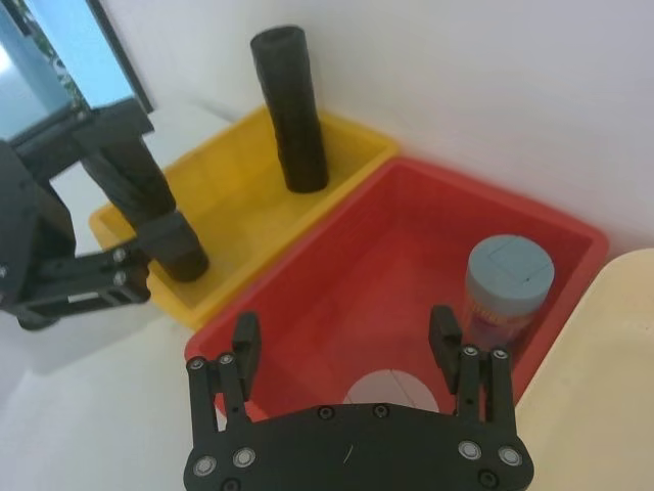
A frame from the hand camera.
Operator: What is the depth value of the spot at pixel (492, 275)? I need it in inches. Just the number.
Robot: 9.4
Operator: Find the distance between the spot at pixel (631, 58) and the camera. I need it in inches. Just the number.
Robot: 8.6
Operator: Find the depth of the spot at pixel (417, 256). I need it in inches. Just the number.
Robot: 14.2
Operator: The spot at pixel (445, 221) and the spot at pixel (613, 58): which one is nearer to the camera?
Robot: spot at pixel (613, 58)
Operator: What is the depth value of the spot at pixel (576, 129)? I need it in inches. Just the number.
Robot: 10.2
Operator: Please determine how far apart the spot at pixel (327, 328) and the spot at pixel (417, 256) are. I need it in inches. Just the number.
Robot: 4.1
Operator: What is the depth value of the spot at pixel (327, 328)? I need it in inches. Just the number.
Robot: 12.9
